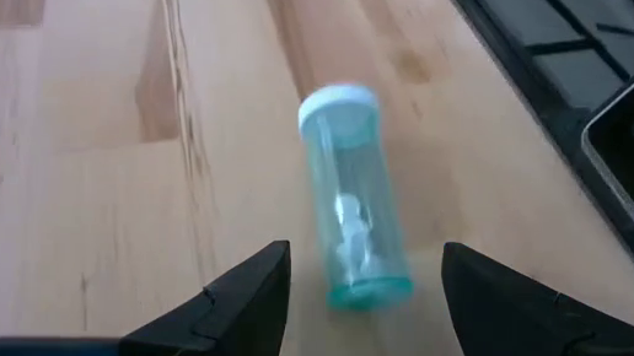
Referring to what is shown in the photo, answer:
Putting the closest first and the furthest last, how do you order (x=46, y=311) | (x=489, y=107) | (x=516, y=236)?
(x=46, y=311)
(x=516, y=236)
(x=489, y=107)

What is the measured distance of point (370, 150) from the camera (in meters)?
0.124

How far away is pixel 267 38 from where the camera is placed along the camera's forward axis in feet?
0.553

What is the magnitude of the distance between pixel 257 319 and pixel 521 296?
4.9 centimetres

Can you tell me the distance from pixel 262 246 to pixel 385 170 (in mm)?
45

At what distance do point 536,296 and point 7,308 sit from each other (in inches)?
4.83

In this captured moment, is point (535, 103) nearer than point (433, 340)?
No

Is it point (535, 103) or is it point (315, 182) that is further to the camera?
point (535, 103)

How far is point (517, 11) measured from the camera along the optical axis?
0.197 metres

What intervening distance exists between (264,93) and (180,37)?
0.148 ft

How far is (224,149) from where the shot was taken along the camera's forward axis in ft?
0.445

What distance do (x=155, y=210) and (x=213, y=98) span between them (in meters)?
0.048

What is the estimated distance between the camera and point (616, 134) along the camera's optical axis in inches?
4.89

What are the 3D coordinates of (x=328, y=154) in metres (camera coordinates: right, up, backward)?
(0.004, 0.007, -0.122)

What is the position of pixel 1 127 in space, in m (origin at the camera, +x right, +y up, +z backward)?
(-0.100, 0.016, -0.132)

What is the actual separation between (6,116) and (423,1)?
179 mm

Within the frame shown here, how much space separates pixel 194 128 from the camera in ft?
0.456

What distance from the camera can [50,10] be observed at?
16.4 cm

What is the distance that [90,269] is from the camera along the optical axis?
0.359 feet

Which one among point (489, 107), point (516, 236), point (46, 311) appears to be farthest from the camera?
point (489, 107)

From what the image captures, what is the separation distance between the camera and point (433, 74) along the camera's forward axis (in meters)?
0.167

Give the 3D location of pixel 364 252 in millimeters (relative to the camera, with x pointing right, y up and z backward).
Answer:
(13, -20, -108)
